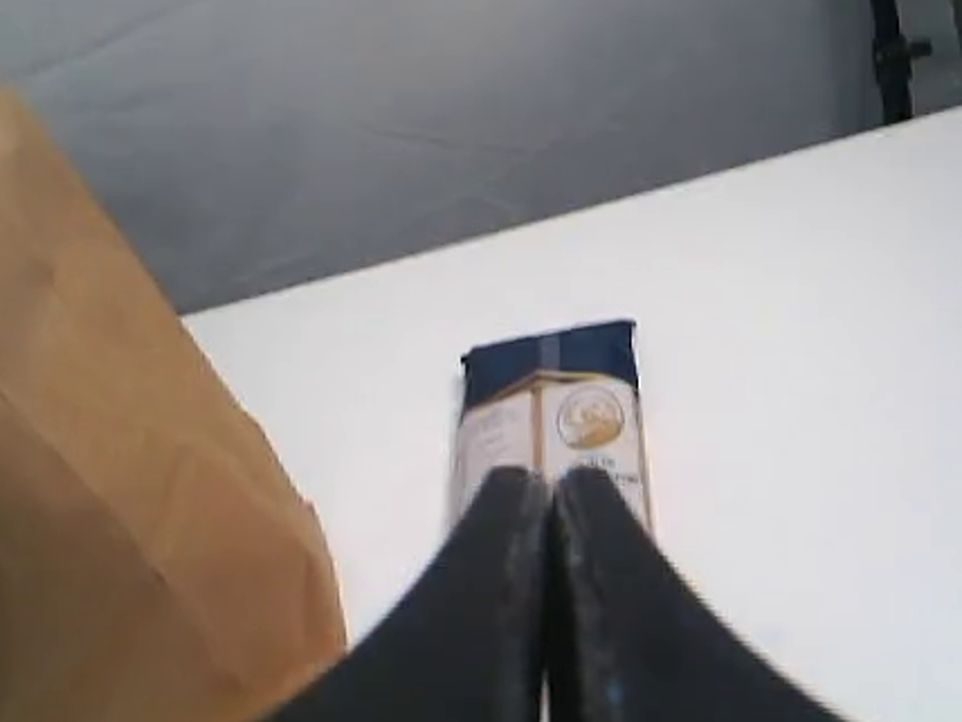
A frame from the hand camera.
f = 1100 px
How much do the fingers need to go left or right to get in line with the paper bag at [77, 581]?
Options: left by 127mm | right by 127mm
-> left by 127mm
What's the forward offset of the paper bag at [77, 581] from the fingertips along the tool axis?
Options: 377mm | 249mm | 572mm | 164mm
-> 164mm
